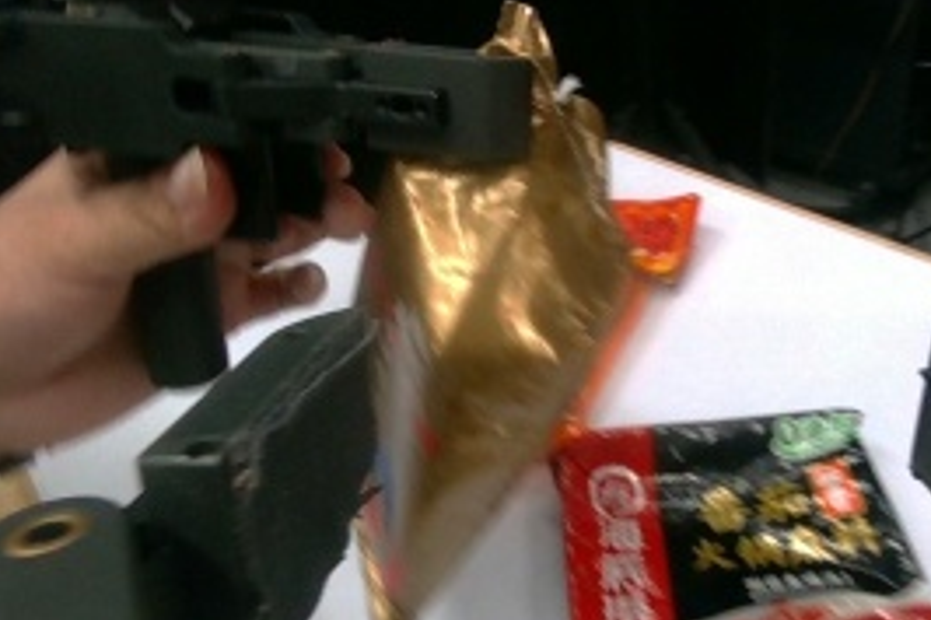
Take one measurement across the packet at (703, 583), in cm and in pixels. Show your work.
Actual size ≈ 13.7 cm
Endpoints: (569, 589), (919, 575)
Apparent size = √((919 − 569)² + (589 − 575)²) = 350 px
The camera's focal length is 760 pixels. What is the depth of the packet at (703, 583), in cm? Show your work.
Depth = focal length × actual size / apparent size = 760 × 13.7 / 350 = 29.7 cm
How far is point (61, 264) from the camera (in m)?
0.187
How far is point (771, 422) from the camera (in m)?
0.361
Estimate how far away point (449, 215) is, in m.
0.173
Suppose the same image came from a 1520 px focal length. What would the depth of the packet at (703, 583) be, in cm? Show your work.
Depth = focal length × actual size / apparent size = 1520 × 13.7 / 350 = 59.5 cm
